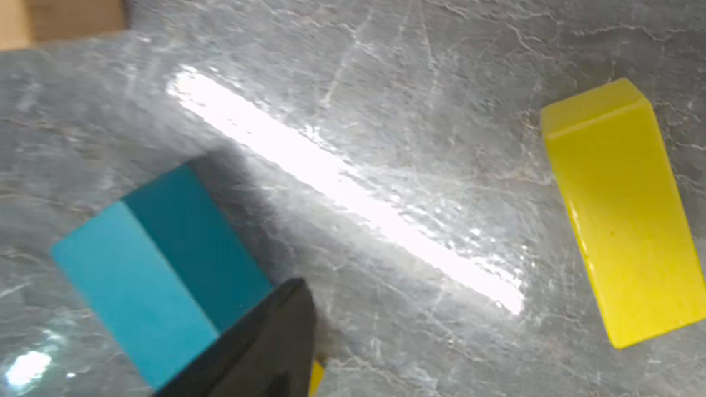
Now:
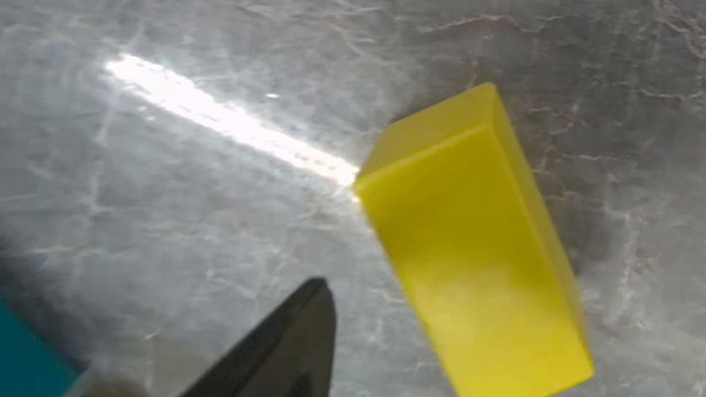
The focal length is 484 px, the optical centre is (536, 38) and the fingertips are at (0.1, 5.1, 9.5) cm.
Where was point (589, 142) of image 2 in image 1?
[699, 134]
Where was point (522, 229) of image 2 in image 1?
[667, 190]
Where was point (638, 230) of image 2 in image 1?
out of view
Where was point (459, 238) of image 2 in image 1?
[617, 188]
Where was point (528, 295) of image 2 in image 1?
[667, 245]
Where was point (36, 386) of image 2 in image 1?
[249, 293]
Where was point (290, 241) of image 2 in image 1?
[456, 197]
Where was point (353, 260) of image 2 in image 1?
[503, 217]
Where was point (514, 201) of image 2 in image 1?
[663, 165]
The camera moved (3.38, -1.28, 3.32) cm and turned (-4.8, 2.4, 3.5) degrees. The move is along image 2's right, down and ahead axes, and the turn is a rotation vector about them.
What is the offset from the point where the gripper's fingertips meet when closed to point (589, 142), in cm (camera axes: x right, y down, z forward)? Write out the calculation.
In image 1: (699, 134)
Lens distortion: small
With the camera's turn undone = (699, 134) rotated by (4.8, -2.4, -3.5) degrees = (679, 82)
Shift in x = 679 − 589 = 90 px
Pixels from centre = 679 − 536 = 143 px
Depth = (focal length × move right − pixels from centre × move ahead) ÷ shift = (484 × 3.38 − 143 × 3.32) ÷ 90 = (1635.92 − 474.76) ÷ 90 = 1161.16 ÷ 90 = 12.9 cm
Right of the camera ≈ 1.4 cm
Down from the camera ≈ 2.6 cm
From the fingertips = (right, down, depth) − fingertips = (1.4, 2.6, 12.9) − (0.1, 5.1, 9.5) = (1.3, -2.5, 3.4) cm
If I closed now, would that point be between the fingertips? no
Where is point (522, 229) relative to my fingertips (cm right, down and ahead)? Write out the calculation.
In image 1: (667, 190)
Lens distortion: small
With the camera's turn undone = (667, 190) rotated by (4.8, -2.4, -3.5) degrees = (650, 138)
Shift in x = 650 − 522 = 128 px
Pixels from centre = 650 − 536 = 114 px
Depth = (focal length × move right − pixels from centre × move ahead) ÷ shift = (484 × 3.38 − 114 × 3.32) ÷ 128 = (1635.92 − 378.48) ÷ 128 = 1257.44 ÷ 128 = 9.8 cm
Right of the camera ≈ -0.3 cm
Down from the camera ≈ 3.6 cm
From the fingertips = (right, down, depth) − fingertips = (-0.3, 3.6, 9.8) − (0.1, 5.1, 9.5) = (-0.4, -1.5, 0.3) cm
If I closed now, would that point be between the fingertips? maybe
